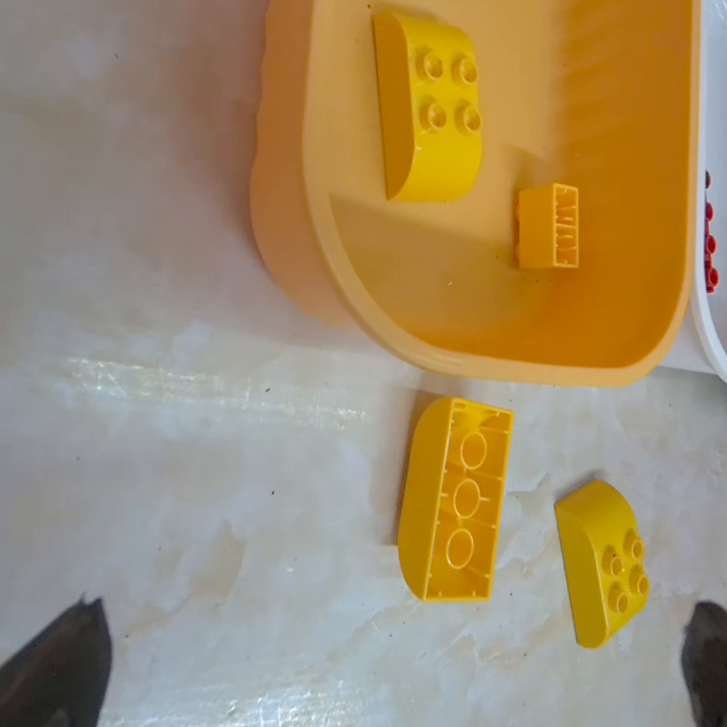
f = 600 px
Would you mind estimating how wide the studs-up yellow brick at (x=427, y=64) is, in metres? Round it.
about 0.04 m
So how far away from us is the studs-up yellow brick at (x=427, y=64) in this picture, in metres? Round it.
about 0.21 m
